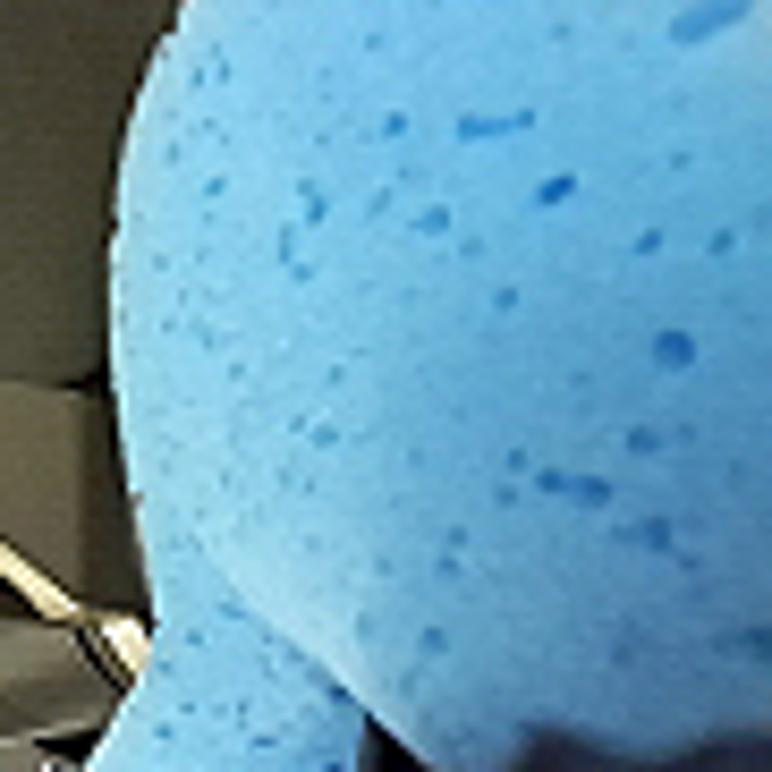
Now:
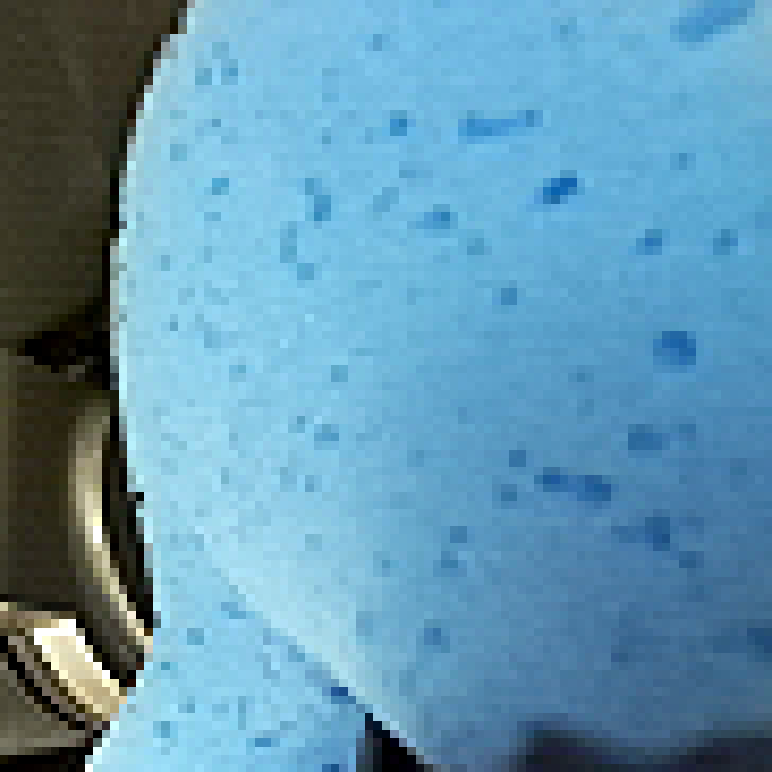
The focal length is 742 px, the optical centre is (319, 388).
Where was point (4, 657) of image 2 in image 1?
[81, 649]
